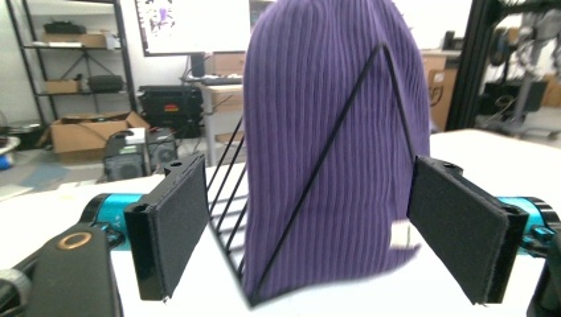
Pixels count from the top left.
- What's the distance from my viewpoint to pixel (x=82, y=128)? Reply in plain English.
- Around 2.100m.
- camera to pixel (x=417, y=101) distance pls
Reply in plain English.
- Pixel (x=417, y=101) sits about 0.237m away.
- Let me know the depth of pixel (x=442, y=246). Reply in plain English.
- Maybe 0.086m.
